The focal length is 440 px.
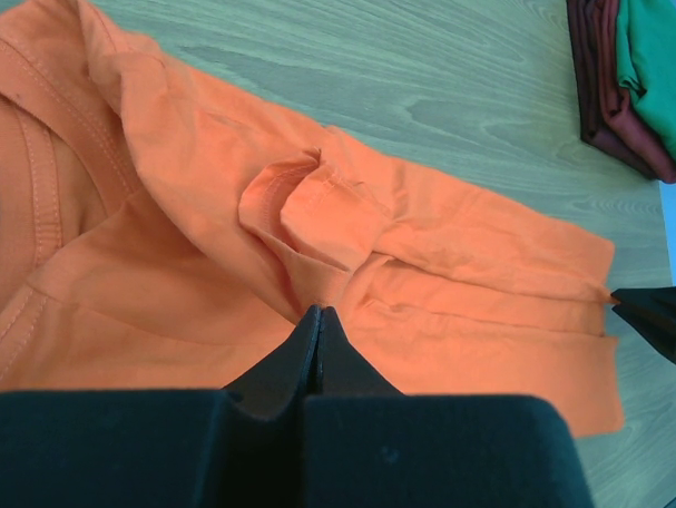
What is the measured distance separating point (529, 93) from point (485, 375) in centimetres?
32.4

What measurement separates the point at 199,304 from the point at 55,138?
0.368 ft

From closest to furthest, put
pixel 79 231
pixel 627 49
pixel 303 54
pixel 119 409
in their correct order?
pixel 119 409 → pixel 79 231 → pixel 303 54 → pixel 627 49

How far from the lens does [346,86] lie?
0.34m

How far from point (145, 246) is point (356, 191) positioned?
12.8 cm

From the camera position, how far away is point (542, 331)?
1.479 ft

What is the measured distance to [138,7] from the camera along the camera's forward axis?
0.26 meters

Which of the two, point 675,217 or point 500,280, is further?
point 675,217

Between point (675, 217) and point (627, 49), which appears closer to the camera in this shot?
point (627, 49)

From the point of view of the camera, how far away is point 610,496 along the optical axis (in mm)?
496

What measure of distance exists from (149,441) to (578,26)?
2.294ft

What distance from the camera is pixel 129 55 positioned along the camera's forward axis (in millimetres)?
215

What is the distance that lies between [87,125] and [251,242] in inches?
4.24

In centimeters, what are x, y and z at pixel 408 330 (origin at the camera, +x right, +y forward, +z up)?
(5.4, 33.6, -5.9)

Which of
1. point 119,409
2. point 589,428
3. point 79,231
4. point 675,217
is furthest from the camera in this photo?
point 675,217

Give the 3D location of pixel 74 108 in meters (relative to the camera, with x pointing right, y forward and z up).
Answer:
(-0.137, 0.225, 0.075)

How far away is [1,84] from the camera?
0.20 m

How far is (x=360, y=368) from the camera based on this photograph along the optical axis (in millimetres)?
91

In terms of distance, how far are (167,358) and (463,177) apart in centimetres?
30.3

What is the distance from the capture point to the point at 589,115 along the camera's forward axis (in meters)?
0.54

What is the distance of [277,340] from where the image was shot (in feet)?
0.89

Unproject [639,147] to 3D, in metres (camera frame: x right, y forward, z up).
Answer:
(0.391, 0.560, 0.138)

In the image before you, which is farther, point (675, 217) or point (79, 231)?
point (675, 217)
